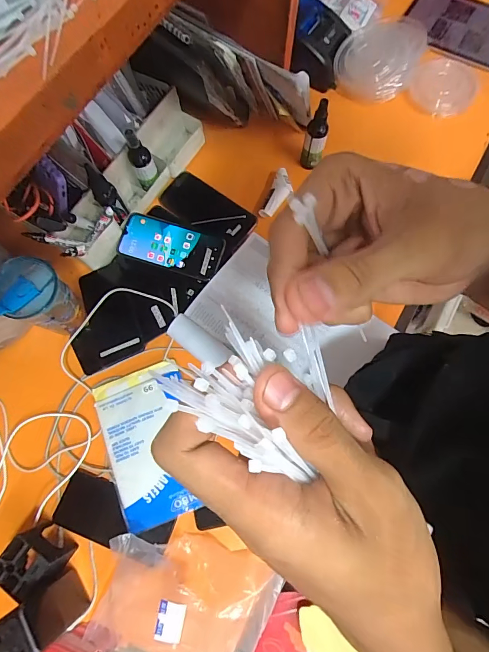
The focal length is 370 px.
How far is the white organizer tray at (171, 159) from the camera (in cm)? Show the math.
Endpoints: (195, 118), (80, 259)
Real span ≈ 31.4 cm
Span in pixels = √((195 − 80)² + (259 − 118)²) = 182 px
Depth = focal length × real span / span in pixels = 370 × 31.4 / 182 = 63.8 cm
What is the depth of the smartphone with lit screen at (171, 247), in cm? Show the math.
Endpoints: (122, 230), (220, 262)
Real span ≈ 17.2 cm
Span in pixels = √((220 − 122)² + (262 − 230)²) = 103 px
Depth = focal length × real span / span in pixels = 370 × 17.2 / 103 = 61.8 cm
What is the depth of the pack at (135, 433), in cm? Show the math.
Endpoints: (132, 372), (170, 521)
Real span ≈ 22.8 cm
Span in pixels = √((170 − 132)² + (521 − 372)²) = 154 px
Depth = focal length × real span / span in pixels = 370 × 22.8 / 154 = 54.8 cm
